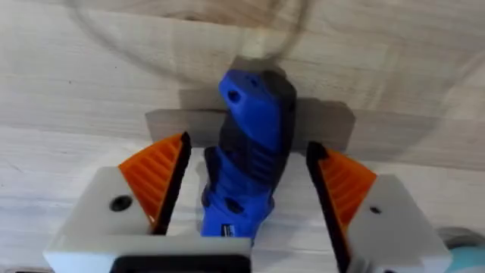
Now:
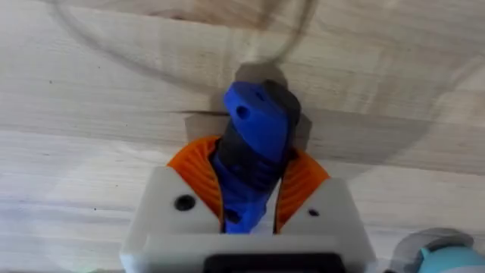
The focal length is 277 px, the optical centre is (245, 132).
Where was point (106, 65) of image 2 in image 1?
[122, 65]
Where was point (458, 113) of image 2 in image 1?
[466, 109]
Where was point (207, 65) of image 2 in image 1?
[218, 64]
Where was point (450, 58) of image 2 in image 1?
[456, 53]
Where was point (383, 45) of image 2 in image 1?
[389, 42]
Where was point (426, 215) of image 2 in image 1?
[436, 214]
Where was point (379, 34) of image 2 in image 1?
[385, 31]
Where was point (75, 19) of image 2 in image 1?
[94, 21]
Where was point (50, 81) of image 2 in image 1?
[69, 81]
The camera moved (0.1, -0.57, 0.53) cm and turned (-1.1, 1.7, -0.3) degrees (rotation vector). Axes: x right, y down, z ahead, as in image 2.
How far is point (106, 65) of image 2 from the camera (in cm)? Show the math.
Same point in image 1: (122, 65)
Lens distortion: small
With the camera's turn undone = (122, 65) rotated by (1.1, -1.7, 0.3) degrees = (112, 58)
Shift in y = 58 - 65 = -7 px, too small to triangulate
Depth by eye: about 16.3 cm
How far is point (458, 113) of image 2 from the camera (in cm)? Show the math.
Same point in image 1: (466, 109)
Lens distortion: small
With the camera's turn undone = (466, 109) rotated by (1.1, -1.7, 0.3) degrees = (453, 105)
Shift in y = 105 - 113 = -8 px, too small to triangulate
Depth by eye: about 18.4 cm
